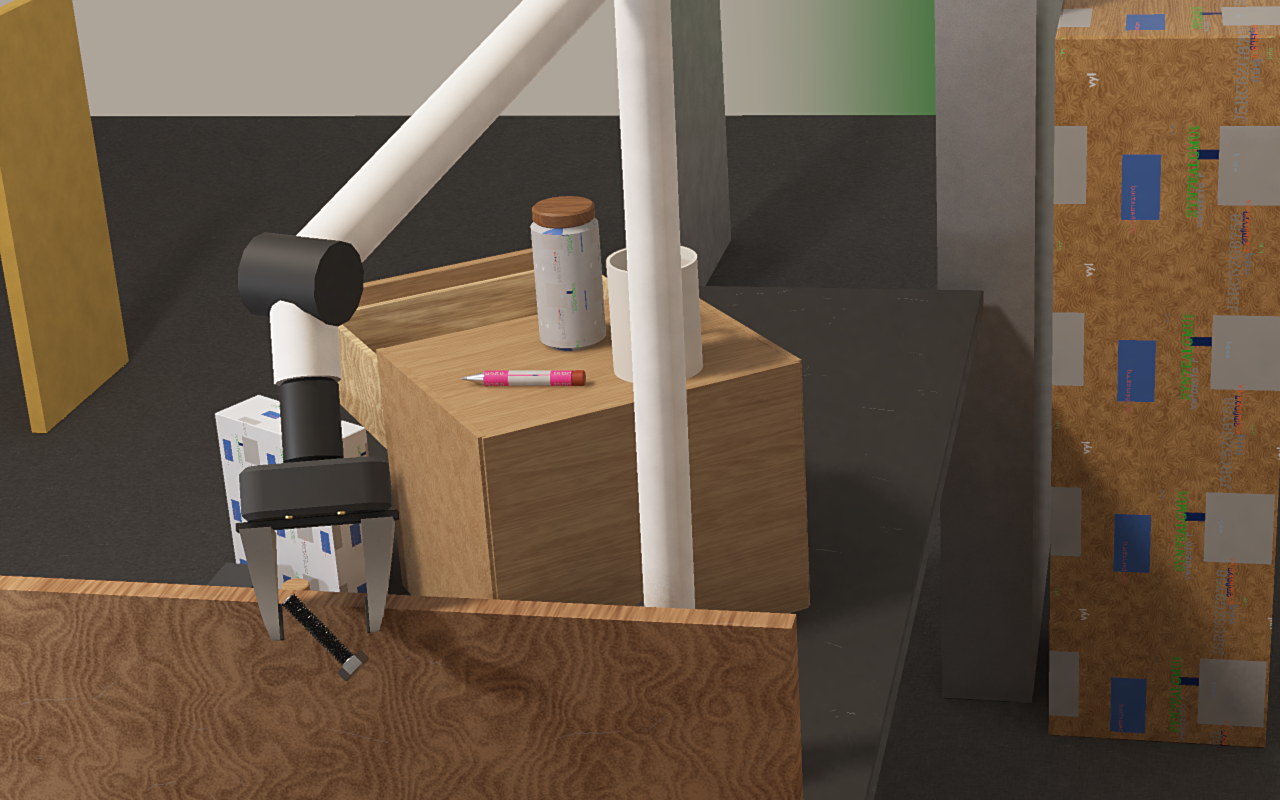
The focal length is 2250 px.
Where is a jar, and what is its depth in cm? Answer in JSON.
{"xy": [568, 273], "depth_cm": 220.0}
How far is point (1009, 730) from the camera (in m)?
3.303
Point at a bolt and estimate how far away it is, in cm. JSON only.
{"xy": [326, 638], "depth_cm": 147.3}
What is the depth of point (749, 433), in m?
2.173
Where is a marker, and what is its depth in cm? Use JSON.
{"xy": [529, 378], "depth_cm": 214.9}
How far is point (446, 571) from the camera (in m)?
2.223
